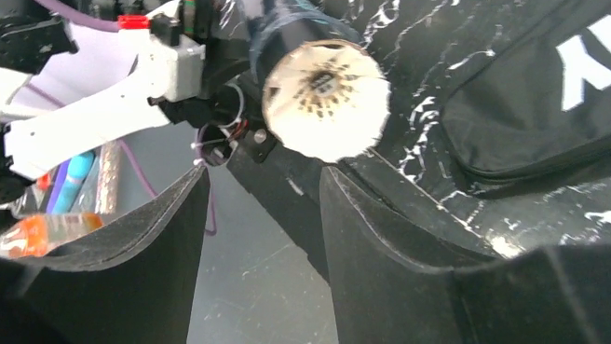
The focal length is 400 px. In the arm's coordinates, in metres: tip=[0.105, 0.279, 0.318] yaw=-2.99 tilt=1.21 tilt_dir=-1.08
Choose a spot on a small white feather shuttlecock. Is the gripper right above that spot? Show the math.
Small white feather shuttlecock: at (326, 111)
Going straight down, the gripper lands at: (483, 198)
Error right in the image ≈ -0.019 m
Error up in the image ≈ 0.042 m
Image right, in the arm's axes = (cos(yaw), sin(yaw)) = (cos(-2.99), sin(-2.99)) = (-0.989, -0.151)
Image up, in the arm's axes = (-sin(yaw), cos(yaw)) = (0.151, -0.989)
Move = error right × image right + error up × image up = -0.019 × (-0.989, -0.151) + 0.042 × (0.151, -0.989) = (0.025, -0.039) m
New position = tip + move = (0.105, 0.279) + (0.025, -0.039) = (0.130, 0.240) m
Length of the move = √(0.025² + (-0.039)²) = 0.046 m
Lined up (within 0.02 m)? 0.046 ≥ 0.02, so no
